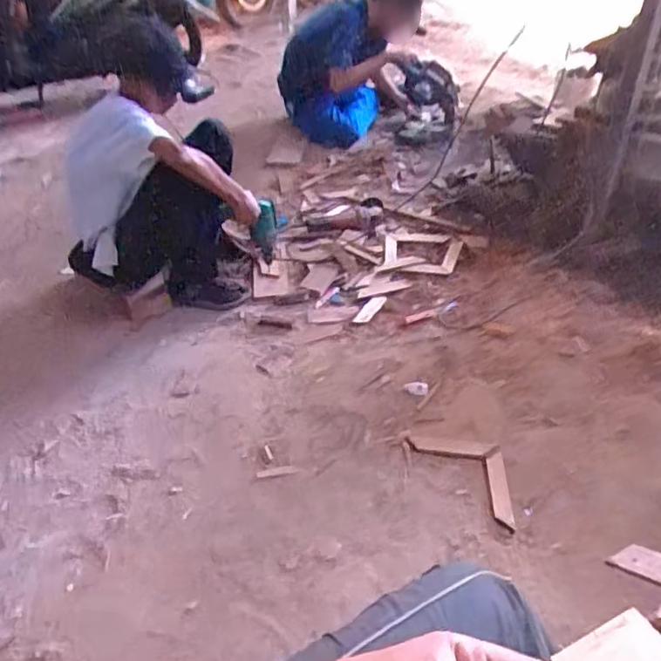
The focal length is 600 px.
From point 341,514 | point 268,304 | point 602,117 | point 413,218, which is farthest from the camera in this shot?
point 413,218

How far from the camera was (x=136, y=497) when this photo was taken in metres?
1.306

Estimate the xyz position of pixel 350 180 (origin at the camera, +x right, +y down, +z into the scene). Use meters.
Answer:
(0.084, -0.616, 2.472)

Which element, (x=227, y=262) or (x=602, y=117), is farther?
(x=227, y=262)

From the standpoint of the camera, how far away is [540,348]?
1.577 m

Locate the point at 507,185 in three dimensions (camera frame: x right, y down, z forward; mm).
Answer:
(589, -484, 2013)

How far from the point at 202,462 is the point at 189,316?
63.7 cm

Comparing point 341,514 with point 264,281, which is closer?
point 341,514

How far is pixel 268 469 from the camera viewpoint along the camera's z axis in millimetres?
1348

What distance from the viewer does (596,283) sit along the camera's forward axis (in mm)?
1736

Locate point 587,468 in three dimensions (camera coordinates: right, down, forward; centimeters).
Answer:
(55.3, 29.8, 130.0)

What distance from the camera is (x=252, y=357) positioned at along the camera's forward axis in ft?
5.398

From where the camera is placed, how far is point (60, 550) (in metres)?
1.222

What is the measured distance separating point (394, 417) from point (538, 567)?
0.457 meters

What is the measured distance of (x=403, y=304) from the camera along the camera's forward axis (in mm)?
1735

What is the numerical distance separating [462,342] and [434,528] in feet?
1.878

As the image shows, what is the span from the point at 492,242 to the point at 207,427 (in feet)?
3.543

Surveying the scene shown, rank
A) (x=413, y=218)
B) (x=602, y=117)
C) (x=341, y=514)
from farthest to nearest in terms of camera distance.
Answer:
(x=413, y=218) → (x=602, y=117) → (x=341, y=514)

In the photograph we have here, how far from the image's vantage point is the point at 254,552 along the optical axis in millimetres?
1190

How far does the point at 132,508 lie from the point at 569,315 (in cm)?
121.6

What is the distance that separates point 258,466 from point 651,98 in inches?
49.66

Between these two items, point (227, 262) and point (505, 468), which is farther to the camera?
point (227, 262)

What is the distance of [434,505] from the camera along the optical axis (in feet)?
4.045
